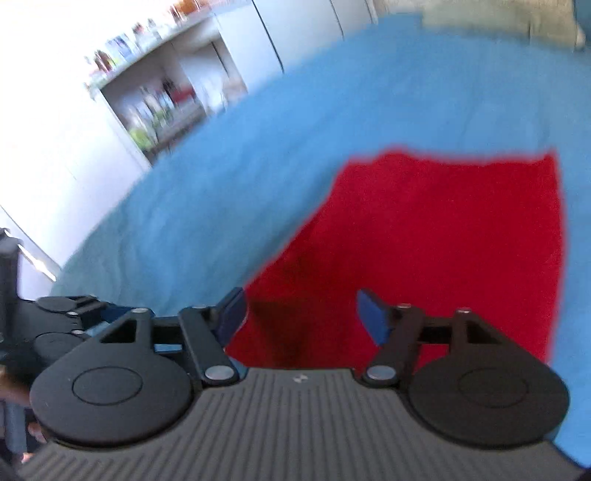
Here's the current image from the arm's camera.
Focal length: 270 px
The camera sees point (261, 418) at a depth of 4.5 centimeters.
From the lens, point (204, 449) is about 3.6 centimeters away.
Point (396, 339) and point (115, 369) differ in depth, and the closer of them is point (115, 369).
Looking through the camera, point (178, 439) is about 3.7 centimeters away.
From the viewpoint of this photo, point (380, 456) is 3.5 centimeters away.
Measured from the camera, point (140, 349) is 6.0 centimeters away.
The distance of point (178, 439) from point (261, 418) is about 1.7 centimeters.
